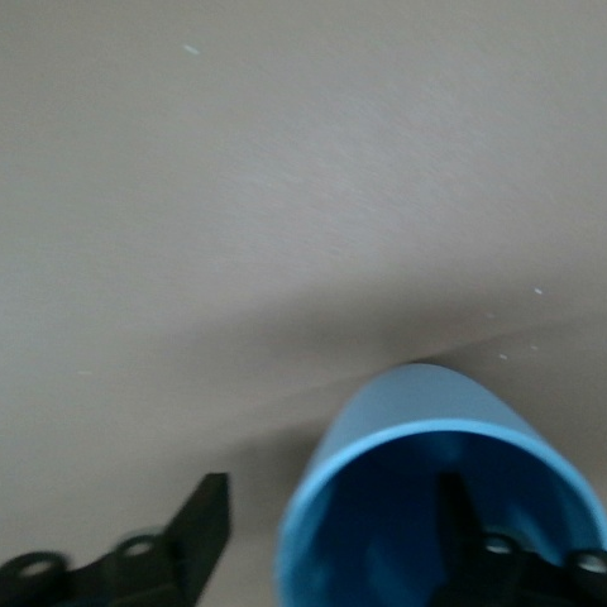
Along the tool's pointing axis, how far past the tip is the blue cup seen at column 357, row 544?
10 millimeters

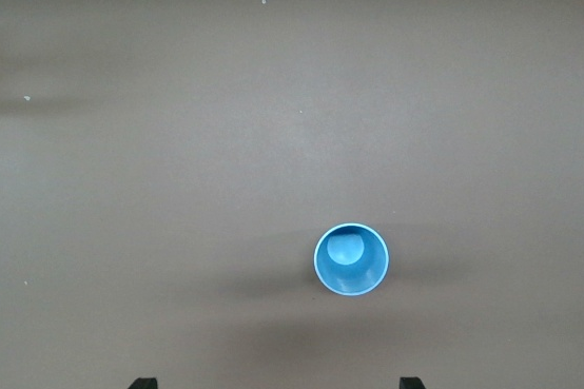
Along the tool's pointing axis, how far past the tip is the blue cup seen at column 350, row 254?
369 millimeters

